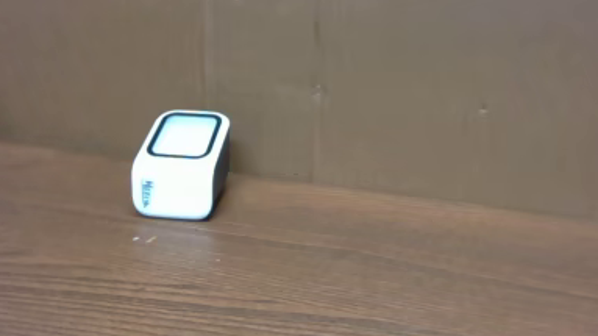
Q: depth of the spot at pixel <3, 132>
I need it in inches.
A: The depth is 31.2 inches.
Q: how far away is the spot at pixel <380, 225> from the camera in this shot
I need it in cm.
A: Depth: 55.0 centimeters.
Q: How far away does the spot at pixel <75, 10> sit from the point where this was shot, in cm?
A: Somewhere near 68.0 centimeters.
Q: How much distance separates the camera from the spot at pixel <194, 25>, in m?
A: 0.637 meters, roughly.
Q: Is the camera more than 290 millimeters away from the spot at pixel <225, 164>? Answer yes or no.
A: Yes.
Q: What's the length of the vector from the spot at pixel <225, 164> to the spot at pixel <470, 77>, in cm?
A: ~29.2 centimeters
